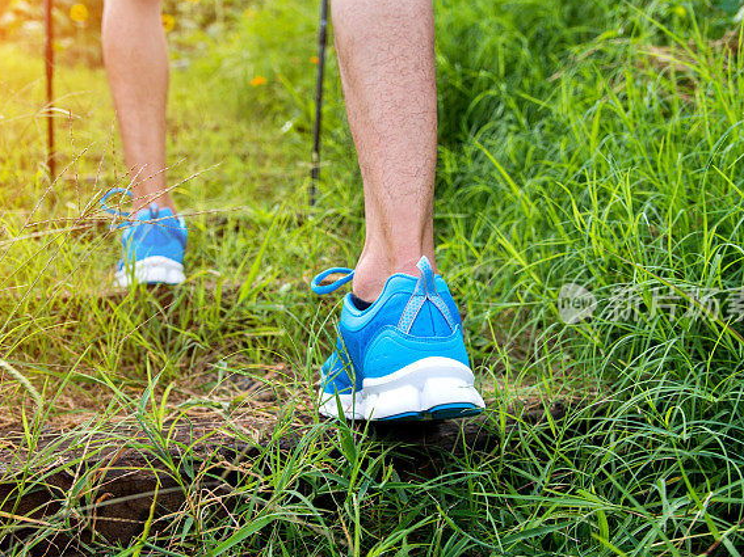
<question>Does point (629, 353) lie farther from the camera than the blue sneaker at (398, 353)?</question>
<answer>yes</answer>
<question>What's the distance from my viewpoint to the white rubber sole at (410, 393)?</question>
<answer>52.8 cm.</answer>
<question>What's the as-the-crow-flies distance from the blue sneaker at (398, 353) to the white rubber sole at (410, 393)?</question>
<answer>I'd say 3.3 cm.</answer>
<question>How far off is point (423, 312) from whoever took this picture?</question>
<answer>Maybe 55.9 cm.</answer>
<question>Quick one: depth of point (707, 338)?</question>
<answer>Approximately 60.5 cm.</answer>
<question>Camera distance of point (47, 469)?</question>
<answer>The camera is 53.4 cm from point (47, 469).</answer>
